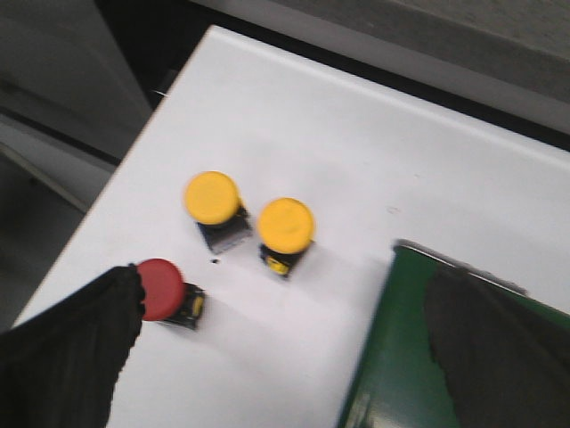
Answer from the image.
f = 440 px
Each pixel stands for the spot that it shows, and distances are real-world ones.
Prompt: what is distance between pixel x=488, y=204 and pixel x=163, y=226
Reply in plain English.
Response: Approximately 271 millimeters.

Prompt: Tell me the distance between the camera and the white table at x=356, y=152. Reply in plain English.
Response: Close to 390 millimeters.

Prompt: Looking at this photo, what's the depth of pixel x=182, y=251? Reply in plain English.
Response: I'd estimate 355 millimeters.

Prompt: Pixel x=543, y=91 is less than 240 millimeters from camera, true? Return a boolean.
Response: False

